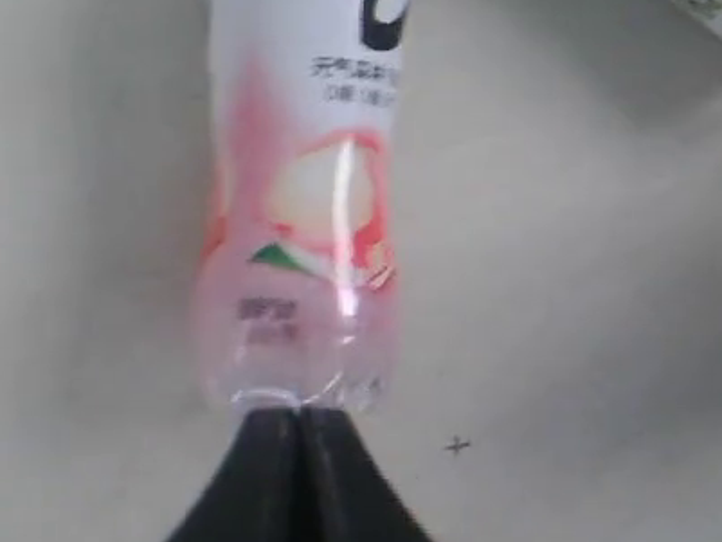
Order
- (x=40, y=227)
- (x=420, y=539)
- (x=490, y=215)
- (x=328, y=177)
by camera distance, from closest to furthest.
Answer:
(x=420, y=539), (x=328, y=177), (x=40, y=227), (x=490, y=215)

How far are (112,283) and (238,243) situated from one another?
0.238 feet

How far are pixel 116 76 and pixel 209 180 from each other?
5.0 centimetres

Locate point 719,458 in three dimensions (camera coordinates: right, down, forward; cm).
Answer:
(13.0, 6.8, 34.0)

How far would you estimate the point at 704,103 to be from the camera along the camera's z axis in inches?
13.47

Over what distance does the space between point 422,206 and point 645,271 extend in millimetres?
86

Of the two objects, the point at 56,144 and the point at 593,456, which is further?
the point at 593,456

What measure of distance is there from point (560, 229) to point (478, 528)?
11.2 centimetres

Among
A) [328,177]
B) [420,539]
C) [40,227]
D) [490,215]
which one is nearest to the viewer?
[420,539]

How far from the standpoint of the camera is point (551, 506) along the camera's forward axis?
330mm

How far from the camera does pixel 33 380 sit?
30.4cm

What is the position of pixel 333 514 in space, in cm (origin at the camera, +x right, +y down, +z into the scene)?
(-0.3, 2.4, 9.0)

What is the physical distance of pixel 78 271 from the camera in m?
0.307

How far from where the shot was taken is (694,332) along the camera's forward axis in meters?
0.340

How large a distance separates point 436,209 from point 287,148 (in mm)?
85

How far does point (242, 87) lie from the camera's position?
263 millimetres

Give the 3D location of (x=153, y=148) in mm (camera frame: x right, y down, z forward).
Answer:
(-74, -44, 312)

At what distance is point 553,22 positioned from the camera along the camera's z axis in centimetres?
33.5

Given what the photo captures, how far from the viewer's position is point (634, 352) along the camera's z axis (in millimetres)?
336

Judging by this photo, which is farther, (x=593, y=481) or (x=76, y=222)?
(x=593, y=481)

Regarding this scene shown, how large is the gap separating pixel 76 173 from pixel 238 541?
0.249 metres

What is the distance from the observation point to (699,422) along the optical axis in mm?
339

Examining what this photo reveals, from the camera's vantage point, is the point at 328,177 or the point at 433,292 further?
the point at 433,292
